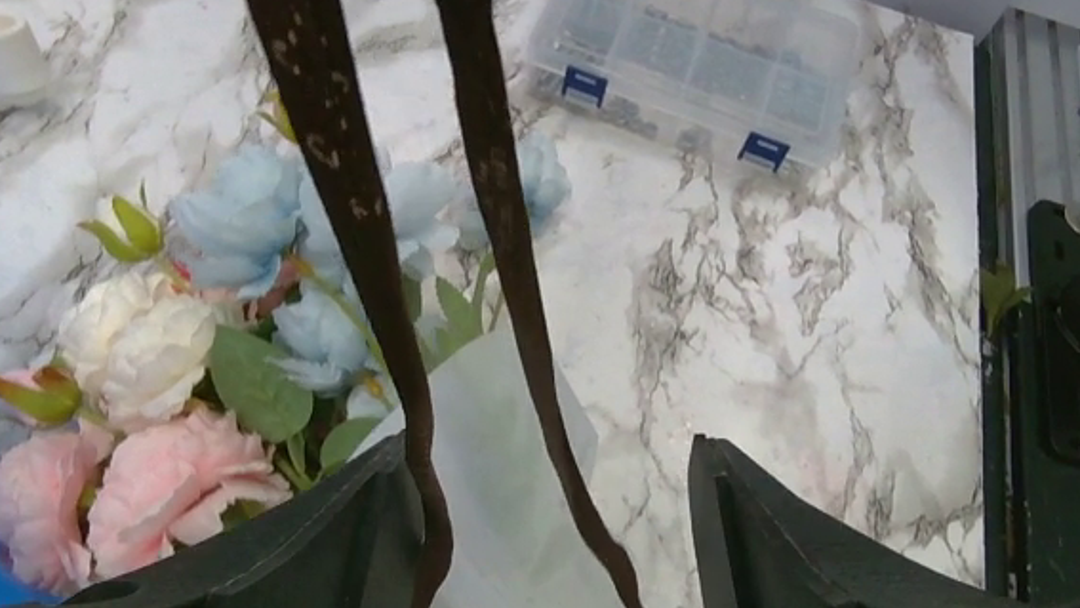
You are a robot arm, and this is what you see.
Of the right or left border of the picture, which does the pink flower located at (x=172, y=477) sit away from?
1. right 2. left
1. right
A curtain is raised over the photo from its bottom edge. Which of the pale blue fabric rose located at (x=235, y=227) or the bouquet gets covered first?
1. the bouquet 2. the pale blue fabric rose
1. the bouquet
